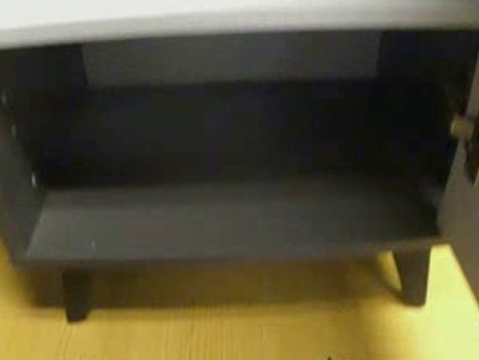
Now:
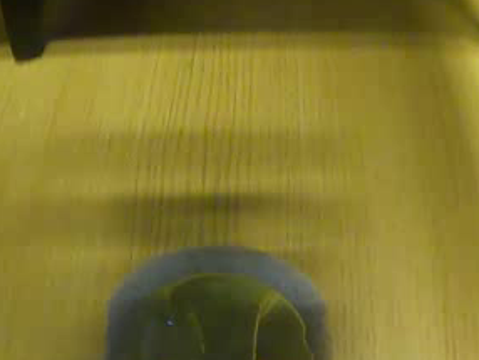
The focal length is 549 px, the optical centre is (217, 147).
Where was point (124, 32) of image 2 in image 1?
[146, 306]
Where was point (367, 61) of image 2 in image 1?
[311, 324]
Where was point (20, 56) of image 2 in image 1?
[71, 319]
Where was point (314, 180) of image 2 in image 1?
out of view
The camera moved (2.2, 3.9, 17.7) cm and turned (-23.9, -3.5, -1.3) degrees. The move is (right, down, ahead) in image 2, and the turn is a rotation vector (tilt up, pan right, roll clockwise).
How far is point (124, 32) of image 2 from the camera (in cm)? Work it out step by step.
Match in image 1: (146, 306)
Lens distortion: too large to triangulate
Depth by eye ≈ 33.9 cm
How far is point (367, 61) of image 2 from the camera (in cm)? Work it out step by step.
Match in image 1: (311, 324)
Lens distortion: too large to triangulate
Depth by eye ≈ 30.7 cm
